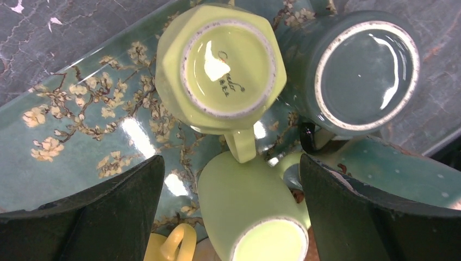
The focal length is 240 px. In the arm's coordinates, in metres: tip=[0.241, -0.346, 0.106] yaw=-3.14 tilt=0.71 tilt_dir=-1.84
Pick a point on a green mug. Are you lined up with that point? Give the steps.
Green mug: at (256, 221)
Spot straight below the gripper: (212, 132)
Error right in the image: about 0.014 m
Error up in the image: about -0.039 m
Image right, in the arm's axes = (cos(yaw), sin(yaw)) = (cos(-3.14), sin(-3.14)) = (-1.000, -0.002)
Image up, in the arm's axes = (-sin(yaw), cos(yaw)) = (0.002, -1.000)
Move = error right * image right + error up * image up = 0.014 * (-1.000, -0.002) + (-0.039) * (0.002, -1.000) = (-0.014, 0.039) m
New position = tip + move = (0.241, -0.346) + (-0.014, 0.039) = (0.227, -0.307) m
Length of the move = sqrt((-0.014)^2 + 0.039^2) = 0.041 m
Lined up (within 0.02 m)? 0.041 >= 0.02, so no
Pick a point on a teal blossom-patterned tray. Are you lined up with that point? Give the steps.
Teal blossom-patterned tray: at (90, 122)
Spot straight below the gripper: (212, 132)
Error right in the image: about -0.108 m
Error up in the image: about 0.015 m
Image right, in the arm's axes = (cos(yaw), sin(yaw)) = (cos(-3.14), sin(-3.14)) = (-1.000, -0.002)
Image up, in the arm's axes = (-sin(yaw), cos(yaw)) = (0.002, -1.000)
Move = error right * image right + error up * image up = -0.108 * (-1.000, -0.002) + 0.015 * (0.002, -1.000) = (0.108, -0.015) m
New position = tip + move = (0.241, -0.346) + (0.108, -0.015) = (0.349, -0.361) m
Length of the move = sqrt(0.108^2 + (-0.015)^2) = 0.109 m
Lined up (within 0.02 m)? 0.109 >= 0.02, so no
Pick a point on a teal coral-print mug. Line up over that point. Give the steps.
Teal coral-print mug: at (351, 54)
Spot straight below the gripper: (212, 132)
Error right in the image: about 0.078 m
Error up in the image: about 0.065 m
Image right, in the arm's axes = (cos(yaw), sin(yaw)) = (cos(-3.14), sin(-3.14)) = (-1.000, -0.002)
Image up, in the arm's axes = (-sin(yaw), cos(yaw)) = (0.002, -1.000)
Move = error right * image right + error up * image up = 0.078 * (-1.000, -0.002) + 0.065 * (0.002, -1.000) = (-0.078, -0.065) m
New position = tip + move = (0.241, -0.346) + (-0.078, -0.065) = (0.163, -0.411) m
Length of the move = sqrt((-0.078)^2 + (-0.065)^2) = 0.102 m
Lined up before the move (within 0.02 m)? 0.102 >= 0.02, so no
